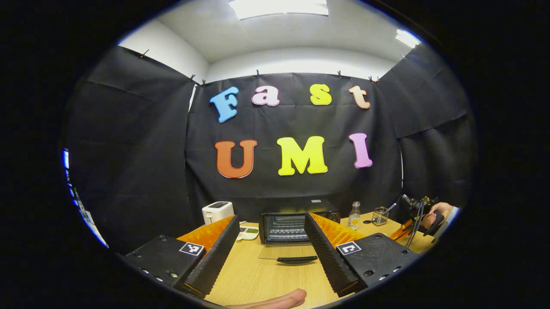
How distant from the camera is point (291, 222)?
651mm

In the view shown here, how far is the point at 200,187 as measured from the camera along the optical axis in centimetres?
88.9

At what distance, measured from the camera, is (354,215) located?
0.494 m

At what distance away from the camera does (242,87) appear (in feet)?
3.303

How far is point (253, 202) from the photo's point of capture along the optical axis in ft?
2.767

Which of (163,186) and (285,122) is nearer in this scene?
(163,186)

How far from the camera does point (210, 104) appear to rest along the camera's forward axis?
3.295ft

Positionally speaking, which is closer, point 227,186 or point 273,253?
point 273,253

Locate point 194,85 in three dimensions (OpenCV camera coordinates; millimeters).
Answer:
(-728, -758, 951)

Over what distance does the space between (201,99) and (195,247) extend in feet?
4.145

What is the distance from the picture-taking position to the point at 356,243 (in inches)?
2.40

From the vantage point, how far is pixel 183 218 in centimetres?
73.4

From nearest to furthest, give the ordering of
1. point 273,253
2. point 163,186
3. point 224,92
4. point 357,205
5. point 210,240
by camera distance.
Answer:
point 210,240, point 273,253, point 357,205, point 163,186, point 224,92

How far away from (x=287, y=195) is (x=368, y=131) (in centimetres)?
79.8

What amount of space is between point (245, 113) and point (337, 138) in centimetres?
70.2

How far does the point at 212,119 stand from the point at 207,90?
37.0 centimetres

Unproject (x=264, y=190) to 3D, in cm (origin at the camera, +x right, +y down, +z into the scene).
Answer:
(-5.2, 23.8, 85.3)

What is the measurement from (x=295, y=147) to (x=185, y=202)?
2.954 feet

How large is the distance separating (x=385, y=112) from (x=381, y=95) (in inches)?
8.31

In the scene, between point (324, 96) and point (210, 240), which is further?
point (324, 96)

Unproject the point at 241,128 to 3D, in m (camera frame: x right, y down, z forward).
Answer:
(-0.229, -0.242, 0.954)

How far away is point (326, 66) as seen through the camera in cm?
106.9

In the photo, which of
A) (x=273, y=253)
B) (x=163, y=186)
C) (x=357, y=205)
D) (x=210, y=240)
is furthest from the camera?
(x=163, y=186)
